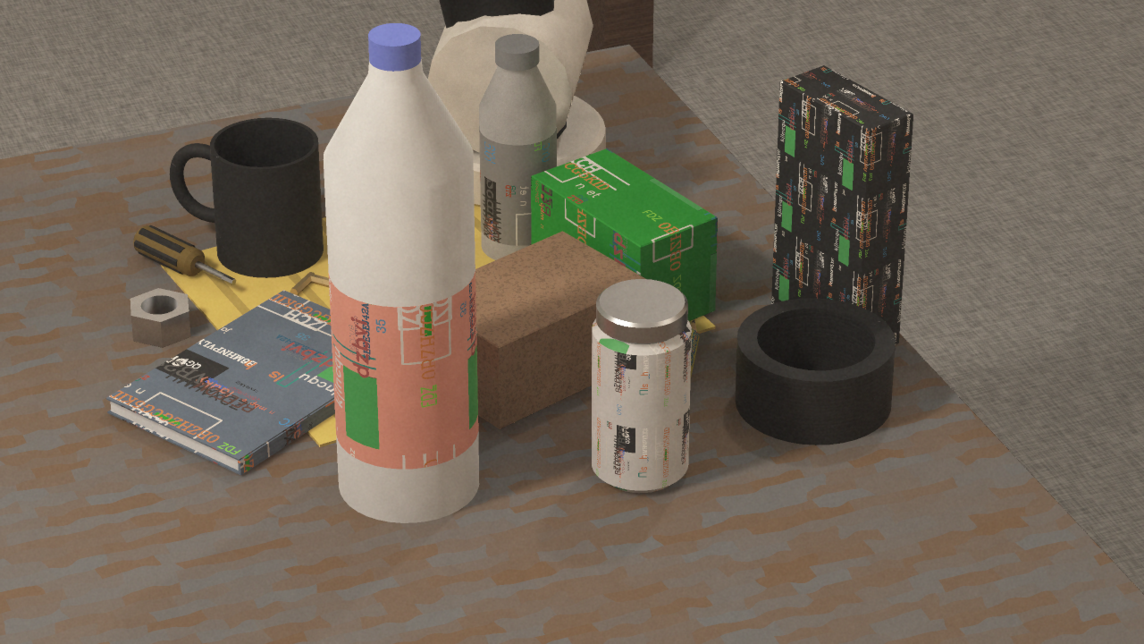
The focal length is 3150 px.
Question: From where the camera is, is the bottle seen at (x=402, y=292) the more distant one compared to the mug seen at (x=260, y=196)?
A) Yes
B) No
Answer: B

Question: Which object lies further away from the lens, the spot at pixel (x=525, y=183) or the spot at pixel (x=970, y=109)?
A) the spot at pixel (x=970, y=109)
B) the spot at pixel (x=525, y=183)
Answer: A

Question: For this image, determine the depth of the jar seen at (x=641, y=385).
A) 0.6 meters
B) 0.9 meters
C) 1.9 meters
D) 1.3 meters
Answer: C

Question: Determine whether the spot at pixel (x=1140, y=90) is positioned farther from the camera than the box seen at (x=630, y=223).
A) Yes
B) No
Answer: A

